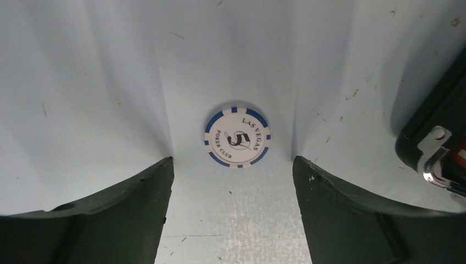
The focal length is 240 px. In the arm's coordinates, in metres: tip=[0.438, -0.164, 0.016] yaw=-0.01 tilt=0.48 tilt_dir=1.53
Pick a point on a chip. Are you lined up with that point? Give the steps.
Chip: at (237, 137)
Spot straight below the gripper: (232, 160)
Offset right in the picture ≈ 0.004 m
Offset up in the picture ≈ 0.017 m
Picture right, in the arm's axes = (cos(yaw), sin(yaw)) = (cos(-0.01), sin(-0.01)) = (1.000, -0.010)
Picture up, in the arm's axes = (-sin(yaw), cos(yaw)) = (0.010, 1.000)
Move = offset right × picture right + offset up × picture up = 0.004 × (1.000, -0.010) + 0.017 × (0.010, 1.000) = (0.004, 0.017) m
Goal = tip + move = (0.438, -0.164) + (0.004, 0.017) = (0.442, -0.147) m
Length of the move = √(0.004² + 0.017²) = 0.017 m
Lined up (within 0.02 m)? 0.017 < 0.02, so yes
